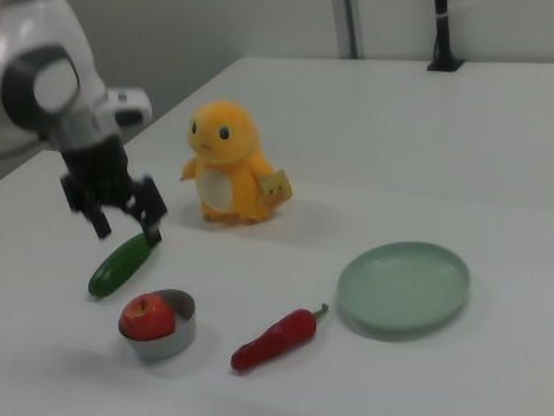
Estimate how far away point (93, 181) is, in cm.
93.9
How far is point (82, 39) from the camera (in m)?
0.87
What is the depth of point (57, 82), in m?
0.81
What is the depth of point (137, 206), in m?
0.98
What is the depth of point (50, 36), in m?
0.83
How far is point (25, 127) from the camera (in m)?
0.79
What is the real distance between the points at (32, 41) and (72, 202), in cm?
27.7
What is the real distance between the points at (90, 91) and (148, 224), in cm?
19.1
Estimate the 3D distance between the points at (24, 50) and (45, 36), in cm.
3.7
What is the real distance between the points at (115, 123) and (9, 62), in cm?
16.3
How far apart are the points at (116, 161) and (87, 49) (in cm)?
14.2
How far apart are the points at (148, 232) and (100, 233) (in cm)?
9.4
